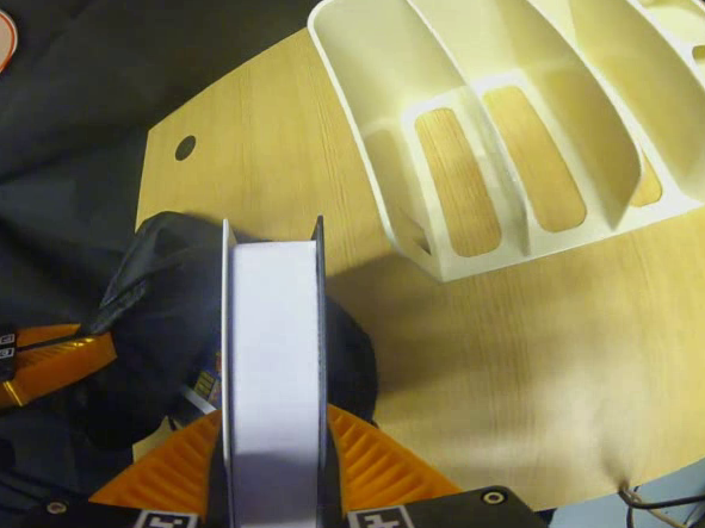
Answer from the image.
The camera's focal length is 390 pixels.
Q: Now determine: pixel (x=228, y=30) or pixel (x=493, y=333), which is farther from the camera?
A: pixel (x=228, y=30)
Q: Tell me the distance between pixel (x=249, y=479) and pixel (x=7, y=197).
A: 1063 millimeters
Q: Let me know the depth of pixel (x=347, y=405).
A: 328 millimeters
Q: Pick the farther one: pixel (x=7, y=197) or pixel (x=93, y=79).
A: pixel (x=7, y=197)
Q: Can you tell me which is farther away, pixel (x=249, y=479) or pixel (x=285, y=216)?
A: pixel (x=285, y=216)
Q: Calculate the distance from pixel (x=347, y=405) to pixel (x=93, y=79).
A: 710 millimeters
